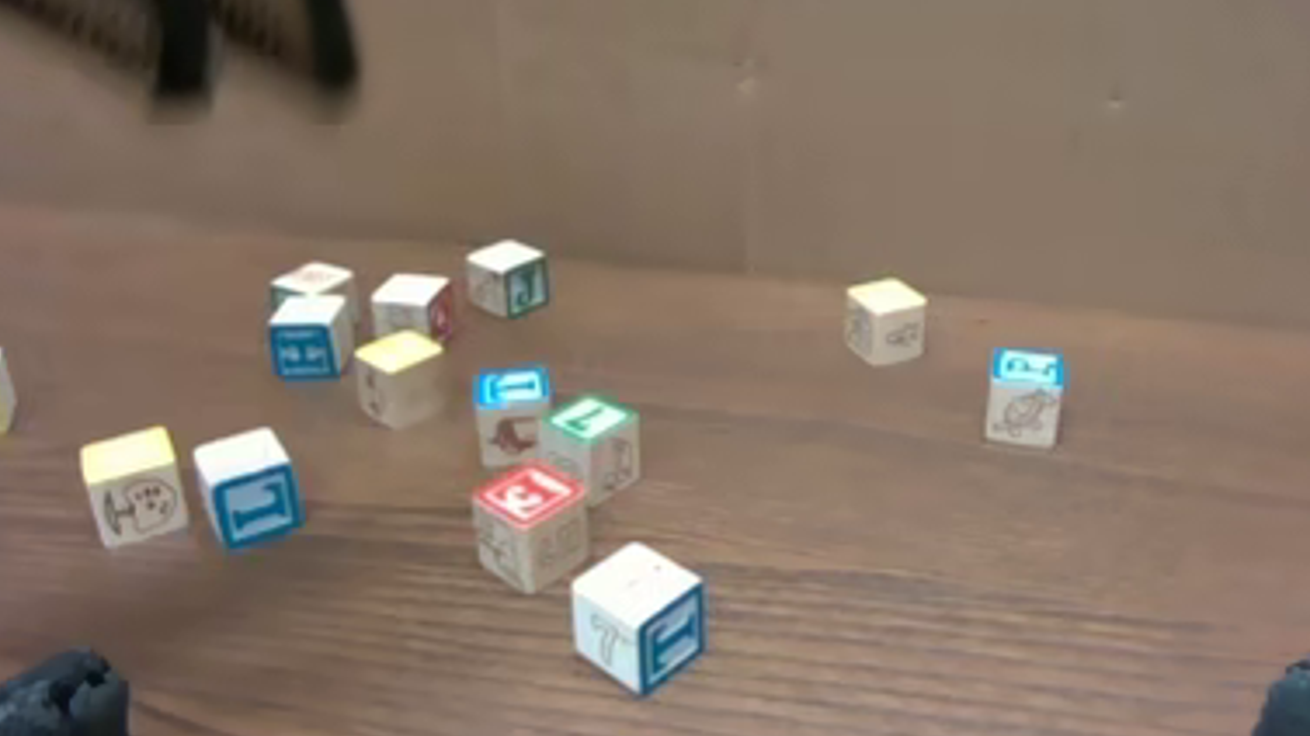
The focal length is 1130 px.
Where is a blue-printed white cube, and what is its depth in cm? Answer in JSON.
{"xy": [641, 616], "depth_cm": 34.3}
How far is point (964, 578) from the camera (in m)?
0.405
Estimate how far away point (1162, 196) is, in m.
0.577
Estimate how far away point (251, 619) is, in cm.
38.8
